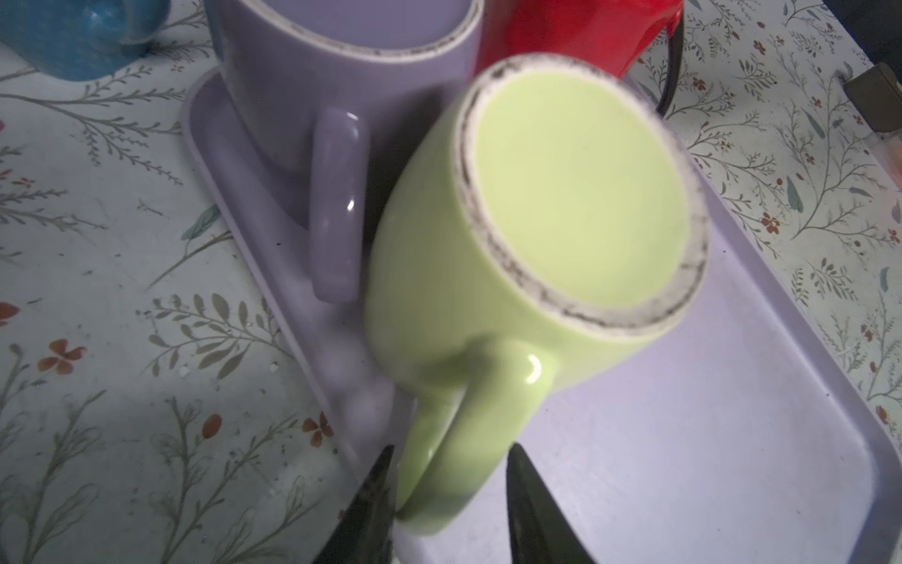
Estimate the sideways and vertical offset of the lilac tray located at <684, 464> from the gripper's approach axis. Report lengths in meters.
right 0.124 meters, down 0.067 meters
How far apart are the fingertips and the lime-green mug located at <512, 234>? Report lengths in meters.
0.072 meters
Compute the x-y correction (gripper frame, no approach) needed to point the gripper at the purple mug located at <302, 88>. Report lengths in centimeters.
left 3.6 centimeters, up 9.3 centimeters
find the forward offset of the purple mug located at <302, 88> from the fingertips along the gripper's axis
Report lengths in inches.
1.2 inches
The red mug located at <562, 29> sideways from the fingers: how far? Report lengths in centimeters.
right 5.1 centimeters
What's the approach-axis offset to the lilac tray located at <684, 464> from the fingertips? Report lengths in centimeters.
4.6 centimeters
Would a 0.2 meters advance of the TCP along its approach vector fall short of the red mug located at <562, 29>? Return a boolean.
false
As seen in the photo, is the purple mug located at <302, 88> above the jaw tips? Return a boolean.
true
